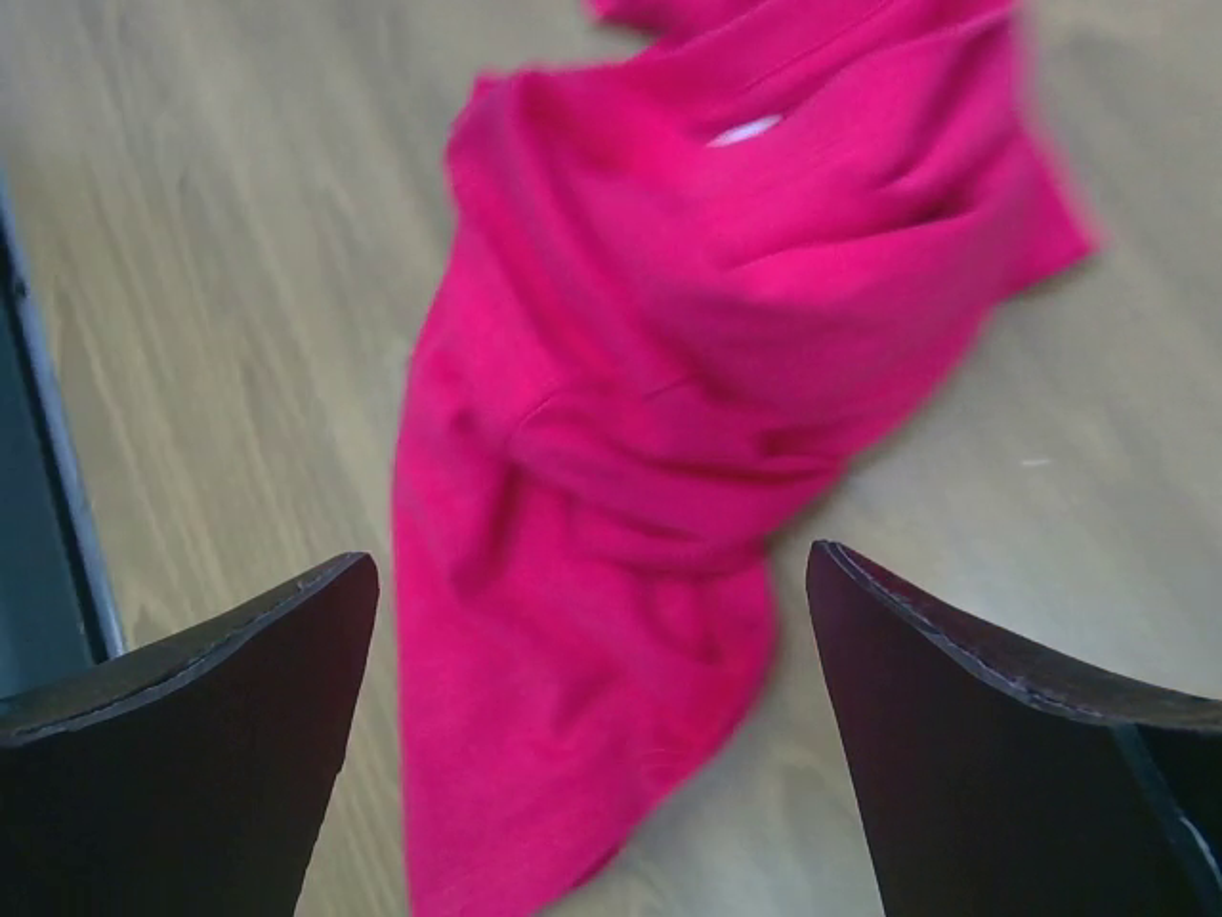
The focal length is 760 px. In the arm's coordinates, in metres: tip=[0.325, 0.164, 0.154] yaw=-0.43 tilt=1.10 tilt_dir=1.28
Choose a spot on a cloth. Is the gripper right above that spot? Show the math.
Cloth: at (690, 310)
Spot straight below the gripper: (691, 586)
Error right in the picture: about 0.014 m
Error up in the picture: about 0.069 m
Picture right, in the arm's axes = (cos(yaw), sin(yaw)) = (cos(-0.43), sin(-0.43)) = (0.909, -0.417)
Picture up, in the arm's axes = (-sin(yaw), cos(yaw)) = (0.417, 0.909)
Move = error right * picture right + error up * picture up = 0.014 * (0.909, -0.417) + 0.069 * (0.417, 0.909) = (0.041, 0.057) m
New position = tip + move = (0.325, 0.164) + (0.041, 0.057) = (0.366, 0.221) m
Length of the move = sqrt(0.041^2 + 0.057^2) = 0.070 m
Lined up (within 0.02 m)? 0.070 >= 0.02, so no
